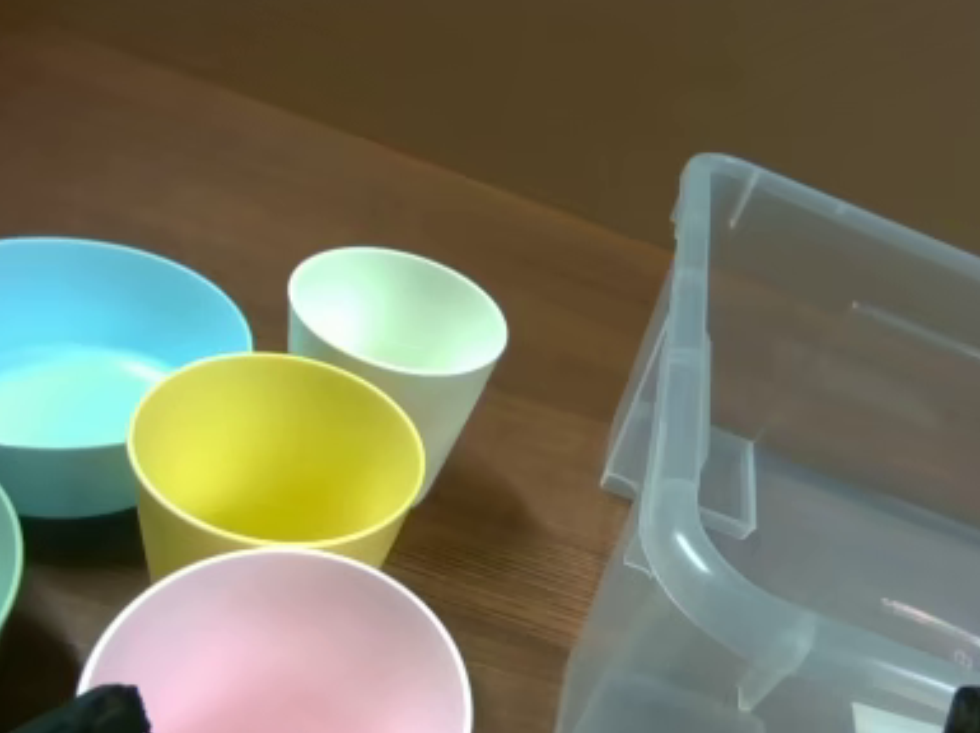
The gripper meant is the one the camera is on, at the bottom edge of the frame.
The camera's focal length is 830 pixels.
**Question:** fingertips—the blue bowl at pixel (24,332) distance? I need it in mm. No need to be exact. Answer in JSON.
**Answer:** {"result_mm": 308}

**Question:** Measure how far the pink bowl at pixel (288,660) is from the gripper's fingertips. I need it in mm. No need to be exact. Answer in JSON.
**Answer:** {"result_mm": 130}

